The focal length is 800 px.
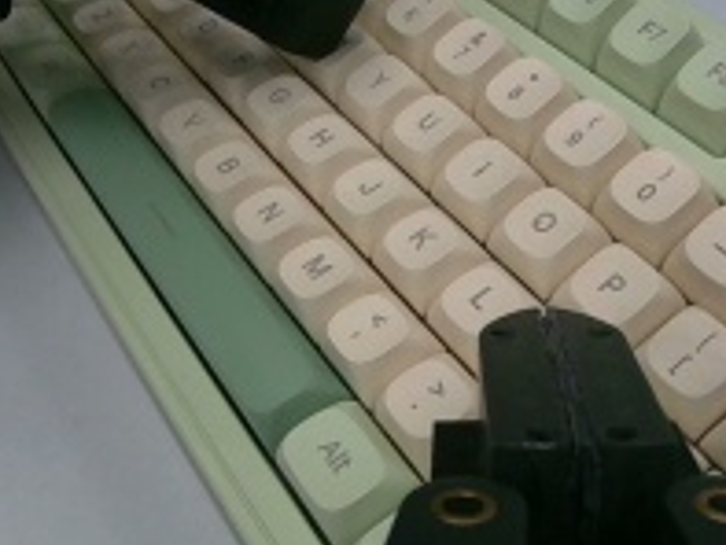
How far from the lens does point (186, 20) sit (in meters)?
0.218

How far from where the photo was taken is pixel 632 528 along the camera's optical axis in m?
0.069

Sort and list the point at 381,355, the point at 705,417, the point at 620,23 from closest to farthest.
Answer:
the point at 705,417 < the point at 381,355 < the point at 620,23

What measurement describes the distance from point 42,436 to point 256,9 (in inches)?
4.14

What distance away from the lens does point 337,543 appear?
128 millimetres

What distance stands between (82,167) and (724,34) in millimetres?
148

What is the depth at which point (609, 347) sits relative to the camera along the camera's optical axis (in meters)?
0.084

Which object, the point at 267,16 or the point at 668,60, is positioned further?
the point at 267,16

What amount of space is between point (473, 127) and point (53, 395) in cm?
11.4

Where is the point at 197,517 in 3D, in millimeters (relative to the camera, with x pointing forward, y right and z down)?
(166, -33, 50)

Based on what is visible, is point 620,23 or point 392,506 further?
point 620,23

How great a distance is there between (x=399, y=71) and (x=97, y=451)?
0.350 feet

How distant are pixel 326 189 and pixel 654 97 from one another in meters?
0.071

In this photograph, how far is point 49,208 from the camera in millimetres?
200

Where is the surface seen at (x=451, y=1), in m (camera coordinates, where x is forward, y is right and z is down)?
(0.187, 0.021, -0.062)

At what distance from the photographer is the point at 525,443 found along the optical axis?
7.1 cm

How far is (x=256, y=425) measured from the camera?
0.477 feet

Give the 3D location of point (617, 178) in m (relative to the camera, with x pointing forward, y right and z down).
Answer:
(0.146, 0.048, -0.018)

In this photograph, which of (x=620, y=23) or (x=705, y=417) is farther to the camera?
(x=620, y=23)

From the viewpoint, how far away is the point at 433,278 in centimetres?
15.0

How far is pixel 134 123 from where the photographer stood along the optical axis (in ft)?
0.664

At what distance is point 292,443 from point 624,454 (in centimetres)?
8.0

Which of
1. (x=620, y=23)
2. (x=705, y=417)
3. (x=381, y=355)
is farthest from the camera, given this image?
(x=620, y=23)
